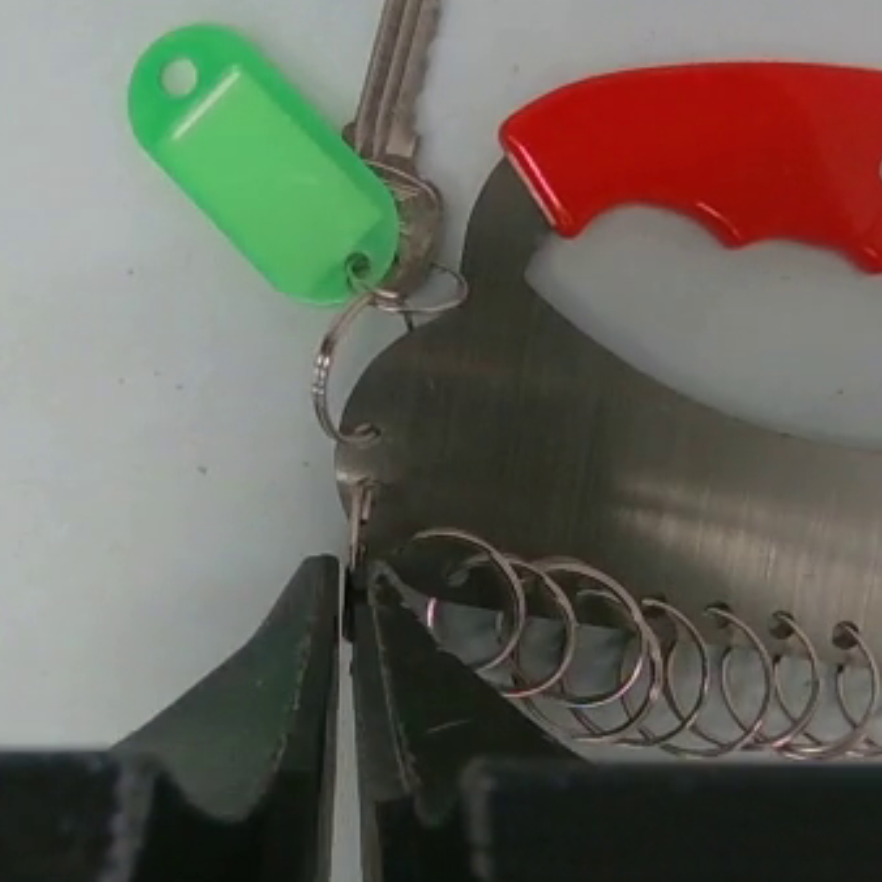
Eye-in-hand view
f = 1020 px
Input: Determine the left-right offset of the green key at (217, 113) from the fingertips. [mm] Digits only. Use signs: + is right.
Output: -18
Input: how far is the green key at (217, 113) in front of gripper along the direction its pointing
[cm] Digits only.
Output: 4.8
